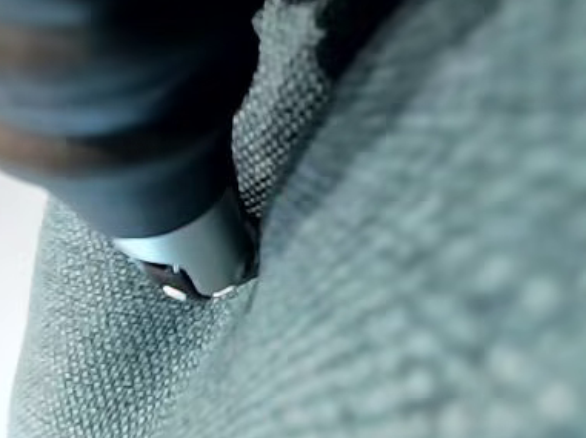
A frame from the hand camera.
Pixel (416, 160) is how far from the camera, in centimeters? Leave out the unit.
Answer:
6.9
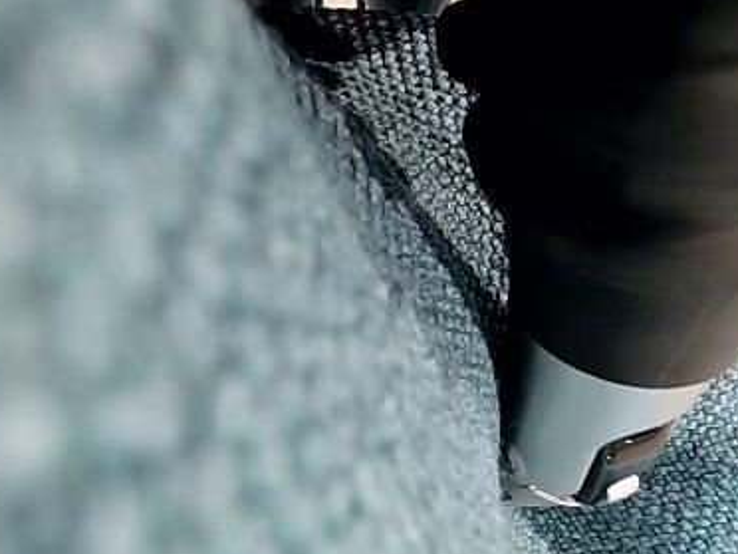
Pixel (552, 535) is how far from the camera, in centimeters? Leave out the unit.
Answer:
9.6
